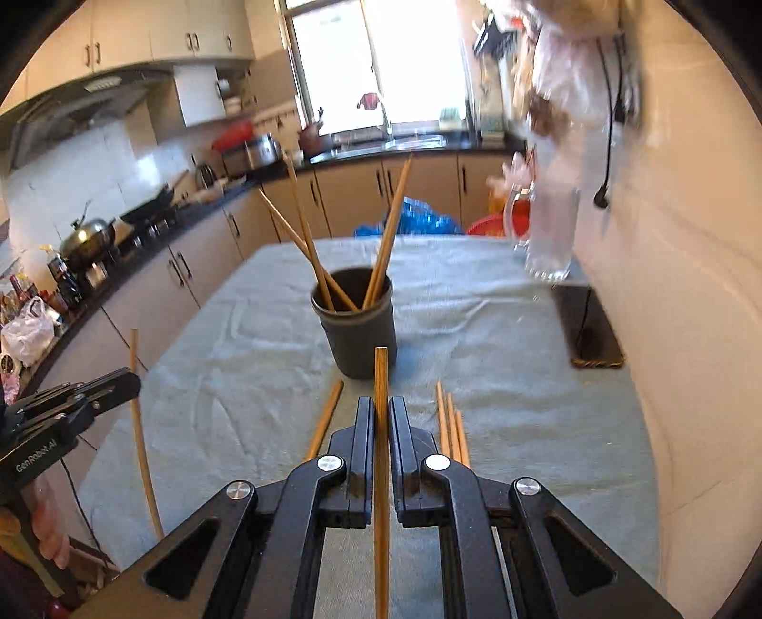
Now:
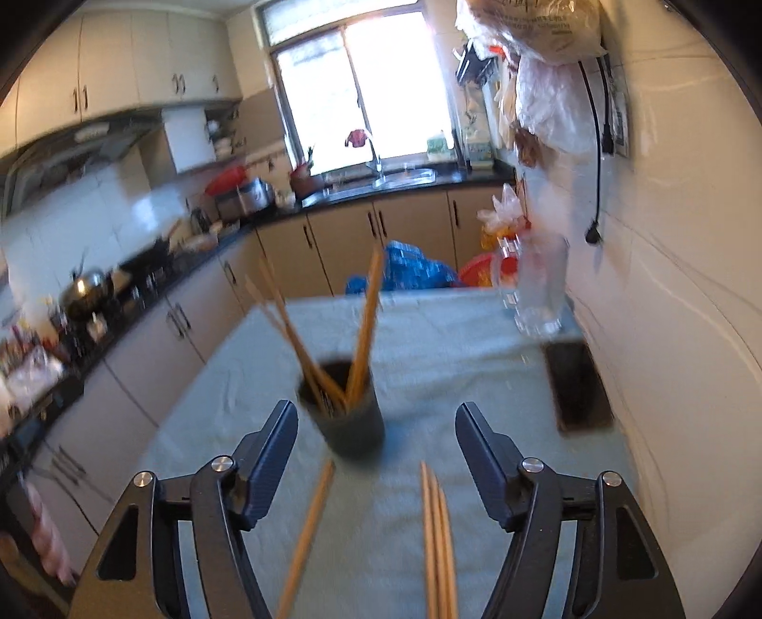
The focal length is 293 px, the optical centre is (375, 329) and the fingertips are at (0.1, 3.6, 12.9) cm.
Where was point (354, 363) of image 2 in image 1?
[372, 269]
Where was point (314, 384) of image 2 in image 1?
[328, 293]
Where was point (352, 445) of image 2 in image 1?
[363, 359]
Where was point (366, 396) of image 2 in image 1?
[383, 300]
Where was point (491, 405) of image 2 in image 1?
[505, 335]
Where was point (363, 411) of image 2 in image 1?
[379, 312]
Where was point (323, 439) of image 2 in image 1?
[331, 359]
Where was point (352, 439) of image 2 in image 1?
[366, 350]
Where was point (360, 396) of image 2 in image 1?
[378, 298]
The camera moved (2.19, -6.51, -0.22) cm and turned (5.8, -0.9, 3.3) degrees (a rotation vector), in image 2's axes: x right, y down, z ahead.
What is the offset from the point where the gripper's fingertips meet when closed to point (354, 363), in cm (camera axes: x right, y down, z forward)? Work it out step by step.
In image 1: (372, 269)
Lens distortion: small
Without the rotation = (372, 269) rotated by (-5.8, 0.9, -3.3) degrees = (374, 300)
Shift in y = 300 - 363 = -63 px
Pixels from centre = 300 - 329 = -29 px
Depth = (focal length * move down - pixels from centre * move ahead) / shift = (293 * (-6.51) - (-29) * (-0.22)) / (-63) = (-1907.43 - 6.38) / (-63) = -1913.81 / (-63) = 30.4 cm
Right of the camera = (x - centre x) * depth / focal length = (354 - 375) * 30.4 / 293 = -2.2 cm
Down from the camera = (y - centre y) * depth / focal length = (363 - 329) * 30.4 / 293 = 3.5 cm
From the fingertips = (right, down, depth) - fingertips = (-2.2, 3.5, 30.4) - (0.1, 3.6, 12.9) = (-2.3, -0.1, 17.5) cm
Is that point where the fingertips would close? no
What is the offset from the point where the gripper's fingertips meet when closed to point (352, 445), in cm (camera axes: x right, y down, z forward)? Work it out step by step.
In image 1: (363, 359)
Lens distortion: too large to triangulate
Estimated depth ~ 30.3 cm
Right of the camera ~ -2.6 cm
Down from the camera ~ 12.8 cm
From the fingertips = (right, down, depth) - fingertips = (-2.6, 12.8, 30.3) - (0.1, 3.6, 12.9) = (-2.7, 9.2, 17.4) cm
Is that point where the fingertips would close? no
